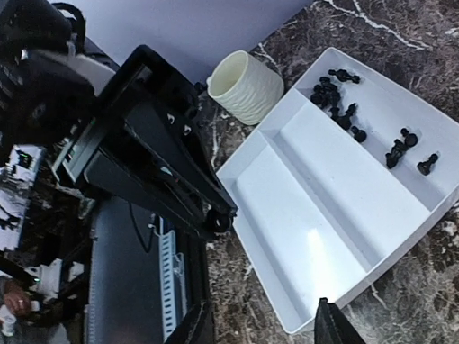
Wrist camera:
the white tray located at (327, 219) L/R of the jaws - Right
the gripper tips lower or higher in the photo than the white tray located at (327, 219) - Lower
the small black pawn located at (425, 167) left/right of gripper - Right
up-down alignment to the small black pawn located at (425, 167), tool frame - 3.9 cm down
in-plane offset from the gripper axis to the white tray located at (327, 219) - 7.2 cm right, 12.2 cm down
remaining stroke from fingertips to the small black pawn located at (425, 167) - 19.0 cm
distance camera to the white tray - 34.5 cm
